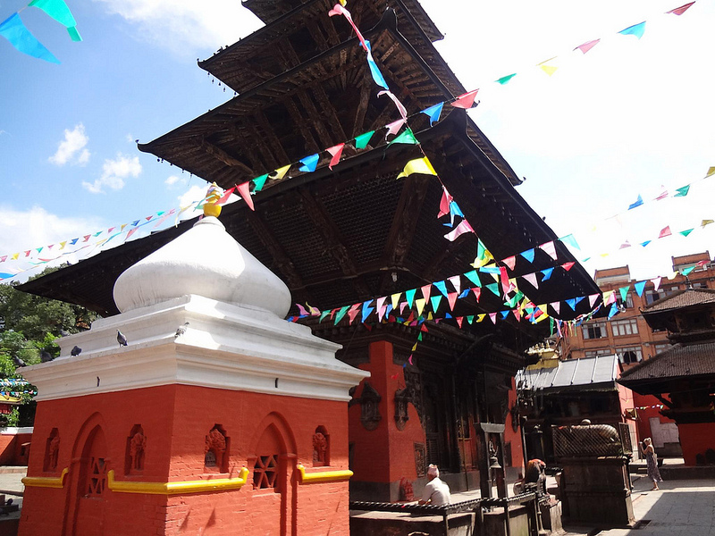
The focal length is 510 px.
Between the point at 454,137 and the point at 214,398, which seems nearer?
the point at 214,398

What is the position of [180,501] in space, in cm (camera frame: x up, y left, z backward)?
(-211, 160, -459)

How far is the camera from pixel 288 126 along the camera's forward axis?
43.9ft

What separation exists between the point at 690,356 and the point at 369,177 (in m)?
19.0

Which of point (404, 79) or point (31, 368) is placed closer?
point (31, 368)

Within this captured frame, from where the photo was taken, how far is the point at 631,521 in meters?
10.2

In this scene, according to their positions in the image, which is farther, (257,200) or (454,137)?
(257,200)

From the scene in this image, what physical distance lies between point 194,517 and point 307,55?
12481mm

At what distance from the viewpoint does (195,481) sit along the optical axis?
15.4ft

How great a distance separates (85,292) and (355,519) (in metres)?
10.2

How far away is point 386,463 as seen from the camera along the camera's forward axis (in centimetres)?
883

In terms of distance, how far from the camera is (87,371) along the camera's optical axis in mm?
5727

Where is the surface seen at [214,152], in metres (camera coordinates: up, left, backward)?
(3.12, 3.84, -13.66)

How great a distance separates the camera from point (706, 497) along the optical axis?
46.0 feet

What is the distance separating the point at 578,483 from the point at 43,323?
3217 cm

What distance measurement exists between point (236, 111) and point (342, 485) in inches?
362

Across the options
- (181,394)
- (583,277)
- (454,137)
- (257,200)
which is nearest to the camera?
(181,394)

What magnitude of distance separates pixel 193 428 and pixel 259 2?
13875 mm

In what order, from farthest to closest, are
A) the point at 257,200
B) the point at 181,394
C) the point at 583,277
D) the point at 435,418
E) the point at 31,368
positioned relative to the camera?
the point at 583,277 → the point at 435,418 → the point at 257,200 → the point at 31,368 → the point at 181,394

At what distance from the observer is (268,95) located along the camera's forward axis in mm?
11695

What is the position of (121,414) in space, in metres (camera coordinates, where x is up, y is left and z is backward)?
(-1.50, 2.42, -5.22)

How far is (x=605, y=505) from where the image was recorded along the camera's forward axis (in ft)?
33.4

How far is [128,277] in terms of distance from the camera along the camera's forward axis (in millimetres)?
6324
